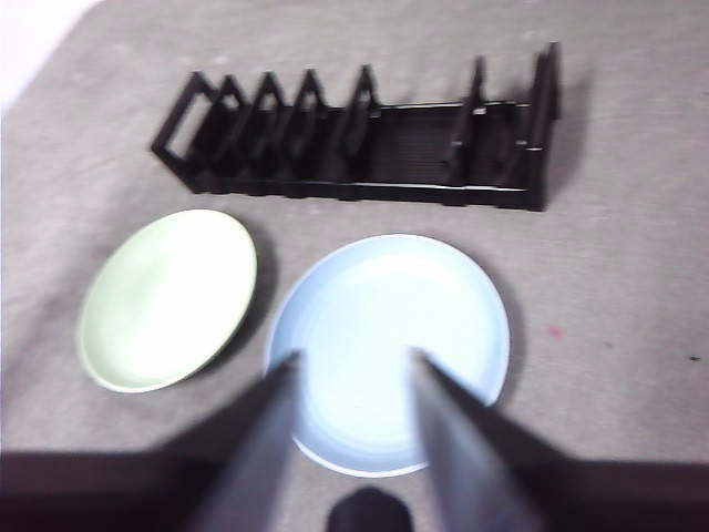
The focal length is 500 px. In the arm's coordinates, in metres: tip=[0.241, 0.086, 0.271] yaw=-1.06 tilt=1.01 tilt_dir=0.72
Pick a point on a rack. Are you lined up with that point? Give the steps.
Rack: at (361, 137)
Where the gripper would land if lowered straight down: (476, 514)
Gap right in the picture ~ -0.072 m
Gap up in the picture ~ 0.353 m
Picture right, in the arm's axes = (cos(yaw), sin(yaw)) = (cos(-1.06), sin(-1.06)) = (0.489, -0.872)
Picture up, in the arm's axes = (-sin(yaw), cos(yaw)) = (0.872, 0.489)
Move = gap right * picture right + gap up * picture up = -0.072 * (0.489, -0.872) + 0.353 * (0.872, 0.489) = (0.273, 0.235) m
Goal = tip + move = (0.241, 0.086) + (0.273, 0.235) = (0.514, 0.321) m
Distance to move = sqrt(0.273**2 + 0.235**2) = 0.360 m
Lined up (within 0.02 m)? 0.360 >= 0.02, so no
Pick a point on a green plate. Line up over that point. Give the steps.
Green plate: at (168, 298)
Where the gripper would land if lowered straight down: (476, 514)
Gap right in the picture ~ -0.293 m
Gap up in the picture ~ 0.214 m
Picture right, in the arm's axes = (cos(yaw), sin(yaw)) = (cos(-1.06), sin(-1.06)) = (0.489, -0.872)
Picture up, in the arm's axes = (-sin(yaw), cos(yaw)) = (0.872, 0.489)
Move = gap right * picture right + gap up * picture up = -0.293 * (0.489, -0.872) + 0.214 * (0.872, 0.489) = (0.043, 0.360) m
Goal = tip + move = (0.241, 0.086) + (0.043, 0.360) = (0.284, 0.446) m
Distance to move = sqrt(0.043**2 + 0.360**2) = 0.363 m
Lined up to begin with (within 0.02 m)? 0.363 >= 0.02, so no
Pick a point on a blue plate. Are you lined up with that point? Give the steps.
Blue plate: at (389, 349)
Where the gripper would land if lowered straight down: (476, 514)
Gap right in the picture ~ -0.055 m
Gap up in the picture ~ 0.125 m
Picture right, in the arm's axes = (cos(yaw), sin(yaw)) = (cos(-1.06), sin(-1.06)) = (0.489, -0.872)
Picture up, in the arm's axes = (-sin(yaw), cos(yaw)) = (0.872, 0.489)
Move = gap right * picture right + gap up * picture up = -0.055 * (0.489, -0.872) + 0.125 * (0.872, 0.489) = (0.082, 0.109) m
Goal = tip + move = (0.241, 0.086) + (0.082, 0.109) = (0.323, 0.195) m
Distance to move = sqrt(0.082**2 + 0.109**2) = 0.136 m
Lined up (within 0.02 m)? 0.136 >= 0.02, so no
